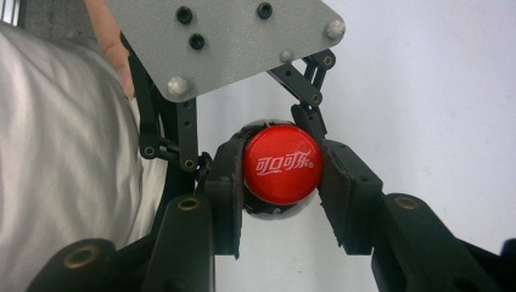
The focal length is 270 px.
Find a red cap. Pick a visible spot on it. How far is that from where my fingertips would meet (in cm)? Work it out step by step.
Where the fingertips would meet: pixel (278, 166), depth: about 11.2 cm
Red cap: pixel (280, 169), depth: about 9.9 cm
Forward = object depth - fingertip depth = 9.9 - 11.2 = -1.3 cm
Right of the fingertips: about 0.0 cm
Down from the fingertips: about 0.0 cm
Distance = sqrt(forward^2 + right^2 + down^2) = sqrt((-1.3)^2 + 0.0^2 + 0.0^2) = 1.3 cm
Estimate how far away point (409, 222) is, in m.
0.064
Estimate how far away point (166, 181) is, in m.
0.335
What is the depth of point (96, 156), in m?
0.283
